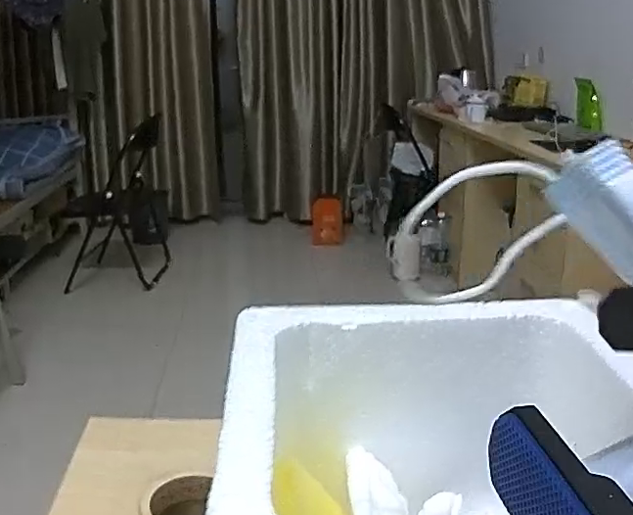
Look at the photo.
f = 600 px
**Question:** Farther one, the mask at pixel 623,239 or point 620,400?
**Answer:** Point 620,400 sits farther back.

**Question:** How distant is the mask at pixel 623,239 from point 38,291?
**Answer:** Straight line: 2.8 metres.

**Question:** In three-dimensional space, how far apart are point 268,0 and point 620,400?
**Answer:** It comes to 3.4 metres.

